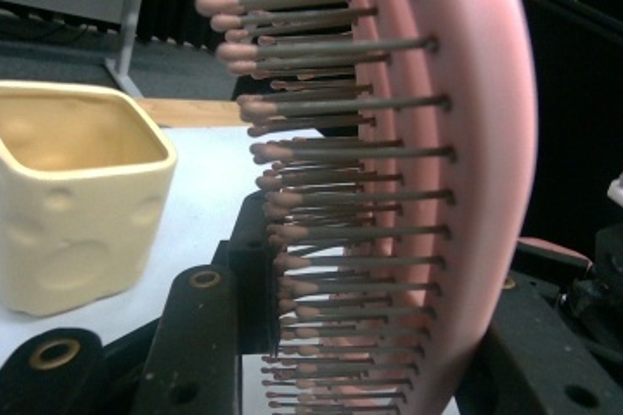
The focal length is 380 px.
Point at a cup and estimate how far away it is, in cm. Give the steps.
Pixel: (73, 154)
Edge pixels: (71, 85), (71, 308)
Size in the image = 308 - 85 = 223 px
True size ≈ 13.1 cm
Distance = focal length · true size / size in the image = 380 · 13.1 / 223 = 22.3 cm
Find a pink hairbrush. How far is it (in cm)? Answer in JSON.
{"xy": [405, 194], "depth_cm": 6.0}
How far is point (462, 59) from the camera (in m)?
0.049
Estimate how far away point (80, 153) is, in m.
0.243
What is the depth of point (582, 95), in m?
0.856
